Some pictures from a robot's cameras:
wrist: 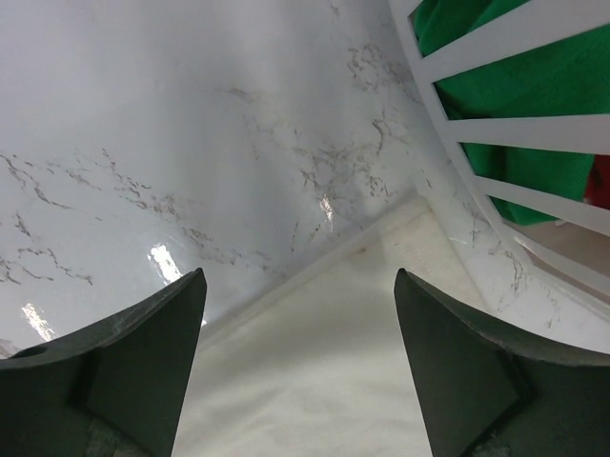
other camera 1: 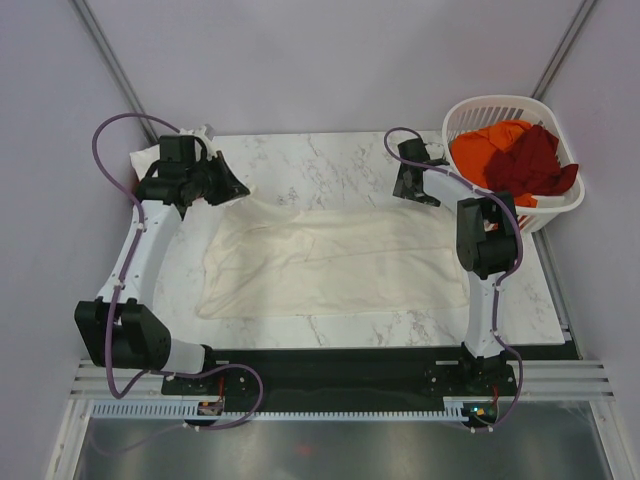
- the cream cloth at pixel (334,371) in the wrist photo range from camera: 179 mm
